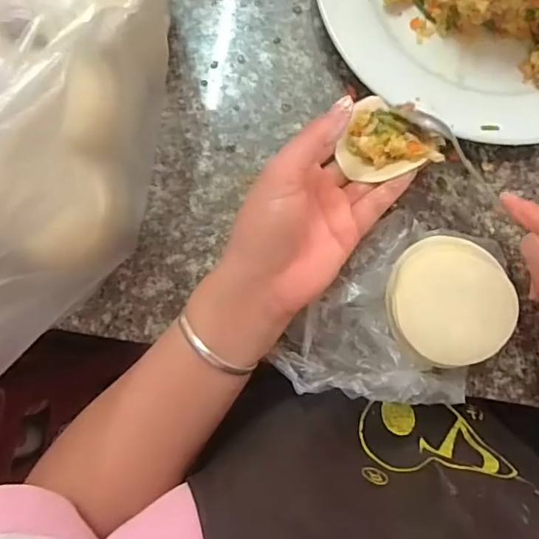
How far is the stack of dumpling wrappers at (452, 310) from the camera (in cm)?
32.3
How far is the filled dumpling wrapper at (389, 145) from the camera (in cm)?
31.1
